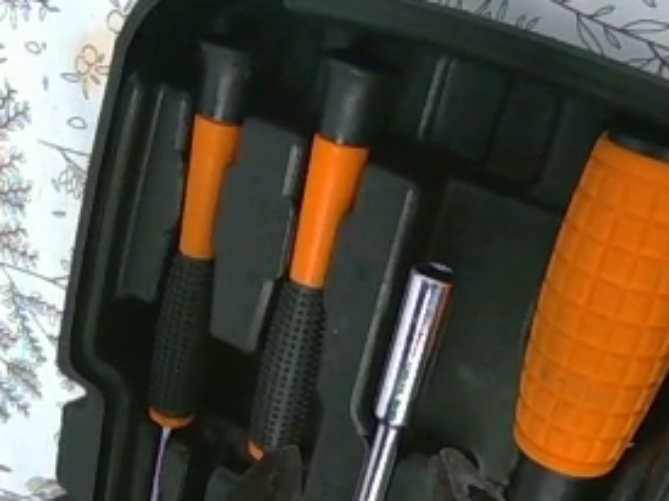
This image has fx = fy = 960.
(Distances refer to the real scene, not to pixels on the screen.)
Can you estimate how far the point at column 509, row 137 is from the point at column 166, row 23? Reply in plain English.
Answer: Measured in 3D, the distance from the point at column 166, row 23 to the point at column 509, row 137 is 7.3 centimeters.
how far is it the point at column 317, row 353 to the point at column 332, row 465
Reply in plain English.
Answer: The point at column 317, row 353 and the point at column 332, row 465 are 2.5 centimeters apart.
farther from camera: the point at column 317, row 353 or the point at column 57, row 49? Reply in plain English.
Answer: Between the point at column 57, row 49 and the point at column 317, row 353, the one that lies farther from the camera is the point at column 57, row 49.
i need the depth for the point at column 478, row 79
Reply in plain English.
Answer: The point at column 478, row 79 lies at roughly 17.8 centimeters from the camera.
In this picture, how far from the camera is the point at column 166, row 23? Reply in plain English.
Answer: The point at column 166, row 23 is at a depth of 19.9 centimeters.
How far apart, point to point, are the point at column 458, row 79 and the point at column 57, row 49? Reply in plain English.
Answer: The vector from the point at column 458, row 79 to the point at column 57, row 49 has a length of 12.7 centimeters.
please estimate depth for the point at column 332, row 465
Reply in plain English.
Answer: The depth of the point at column 332, row 465 is 20.1 centimeters.
